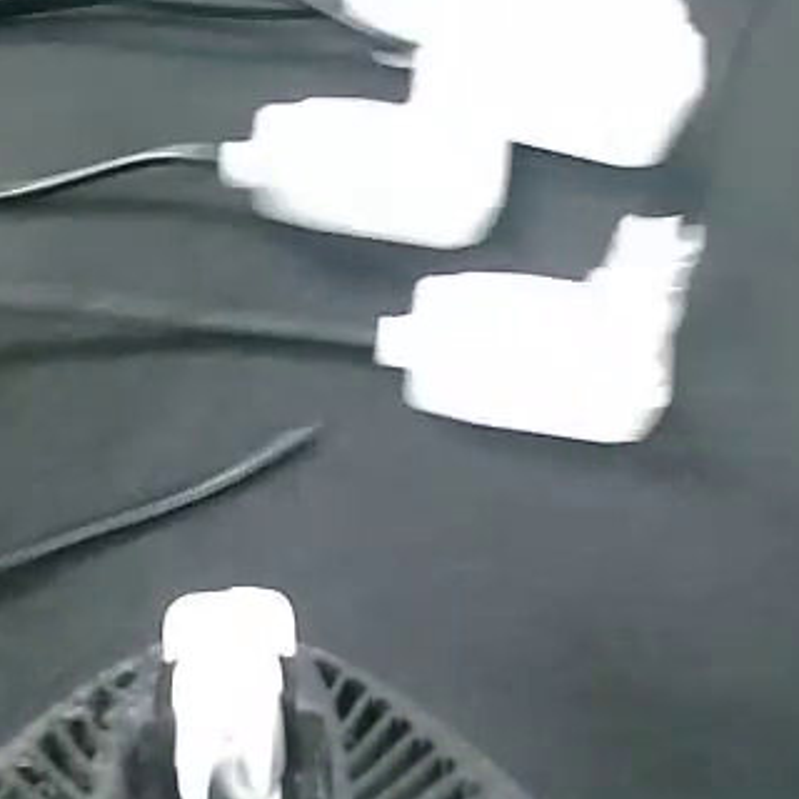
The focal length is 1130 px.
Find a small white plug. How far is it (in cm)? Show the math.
Pixel: (225, 637)
Endpoints: (174, 707), (280, 696)
Span in the image = sqrt((280 - 174)**2 + (707 - 696)**2) = 107 px
Actual span ~ 1.2 cm
Distance from the camera = focal length * actual span / span in the image = 1130 * 1.2 / 107 = 12.7 cm
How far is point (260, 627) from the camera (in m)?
0.131
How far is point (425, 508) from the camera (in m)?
0.240
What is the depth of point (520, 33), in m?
0.264
